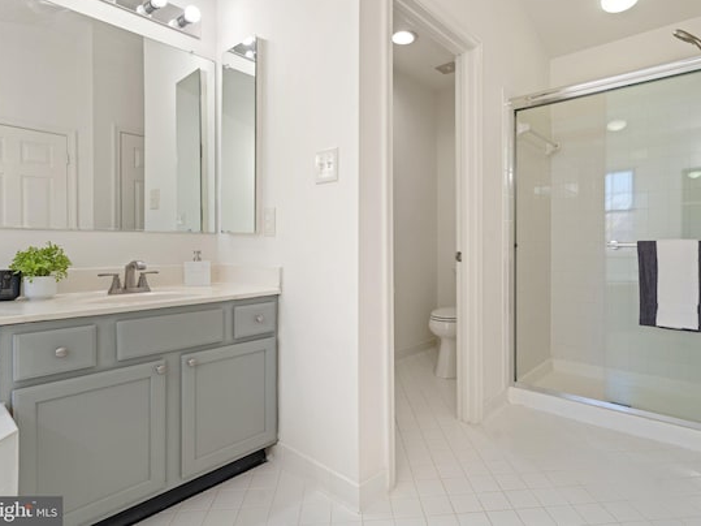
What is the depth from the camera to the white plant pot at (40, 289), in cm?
139.2
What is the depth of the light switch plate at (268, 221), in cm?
179.6
